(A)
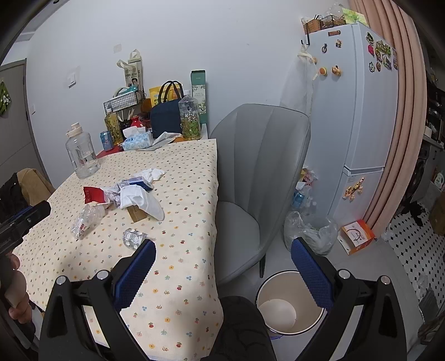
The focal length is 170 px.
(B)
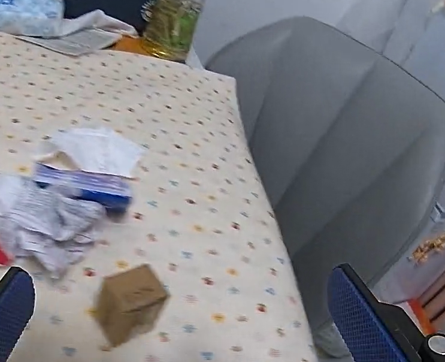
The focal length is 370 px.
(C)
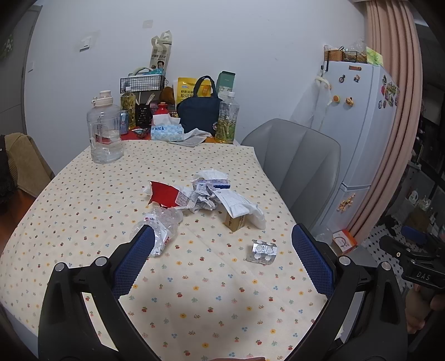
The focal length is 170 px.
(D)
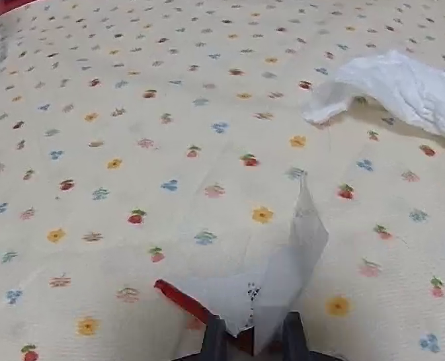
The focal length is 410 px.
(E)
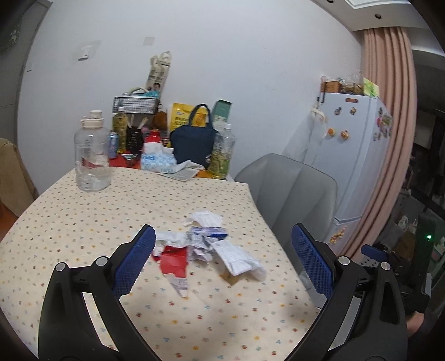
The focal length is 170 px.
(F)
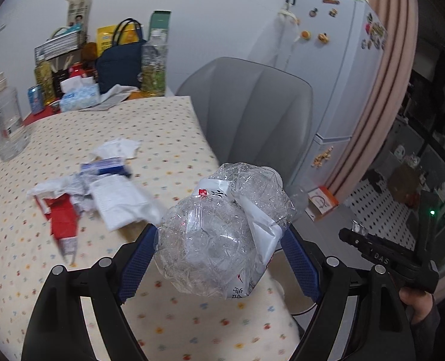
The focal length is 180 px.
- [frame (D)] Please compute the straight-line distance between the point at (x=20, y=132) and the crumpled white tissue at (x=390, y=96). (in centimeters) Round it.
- 21 cm.
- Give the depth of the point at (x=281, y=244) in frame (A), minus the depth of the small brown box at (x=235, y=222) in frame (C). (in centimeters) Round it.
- 79 cm.
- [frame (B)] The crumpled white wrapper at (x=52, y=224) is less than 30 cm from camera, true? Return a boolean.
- True
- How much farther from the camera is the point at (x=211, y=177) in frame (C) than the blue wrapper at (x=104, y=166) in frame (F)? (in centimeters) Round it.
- 23 cm.
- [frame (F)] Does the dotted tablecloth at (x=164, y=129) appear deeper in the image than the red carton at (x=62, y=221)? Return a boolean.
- True
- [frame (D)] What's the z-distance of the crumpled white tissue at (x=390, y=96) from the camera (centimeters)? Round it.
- 19 cm.
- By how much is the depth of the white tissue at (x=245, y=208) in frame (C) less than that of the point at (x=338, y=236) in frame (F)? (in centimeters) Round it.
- 84 cm.
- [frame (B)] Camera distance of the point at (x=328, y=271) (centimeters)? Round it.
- 56 cm.
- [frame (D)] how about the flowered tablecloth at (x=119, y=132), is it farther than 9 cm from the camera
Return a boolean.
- True
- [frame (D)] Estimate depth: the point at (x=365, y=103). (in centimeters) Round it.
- 21 cm.
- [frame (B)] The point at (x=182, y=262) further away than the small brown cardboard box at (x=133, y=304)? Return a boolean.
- True
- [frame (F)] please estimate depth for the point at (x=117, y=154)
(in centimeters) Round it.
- 28 cm.
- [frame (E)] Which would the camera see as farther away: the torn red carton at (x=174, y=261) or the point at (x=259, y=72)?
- The point at (x=259, y=72).
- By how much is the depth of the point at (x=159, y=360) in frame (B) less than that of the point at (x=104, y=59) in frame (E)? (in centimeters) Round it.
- 50 cm.
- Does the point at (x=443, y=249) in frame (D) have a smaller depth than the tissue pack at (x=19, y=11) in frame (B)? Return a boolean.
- True
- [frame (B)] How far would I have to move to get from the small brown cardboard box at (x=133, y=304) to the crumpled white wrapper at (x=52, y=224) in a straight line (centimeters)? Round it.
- 7 cm.
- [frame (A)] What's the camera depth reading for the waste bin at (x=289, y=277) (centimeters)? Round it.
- 53 cm.
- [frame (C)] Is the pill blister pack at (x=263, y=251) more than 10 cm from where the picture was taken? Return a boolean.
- True
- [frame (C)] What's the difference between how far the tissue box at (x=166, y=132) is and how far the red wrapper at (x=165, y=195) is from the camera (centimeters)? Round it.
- 32 cm.
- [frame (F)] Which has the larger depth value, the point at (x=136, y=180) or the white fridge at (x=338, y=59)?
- The white fridge at (x=338, y=59).
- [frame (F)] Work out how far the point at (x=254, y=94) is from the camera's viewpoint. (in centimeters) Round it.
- 54 cm.
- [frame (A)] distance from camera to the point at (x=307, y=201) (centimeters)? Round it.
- 108 cm.
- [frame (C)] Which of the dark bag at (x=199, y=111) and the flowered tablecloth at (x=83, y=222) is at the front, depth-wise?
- The flowered tablecloth.
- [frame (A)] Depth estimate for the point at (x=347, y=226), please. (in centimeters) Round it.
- 99 cm.
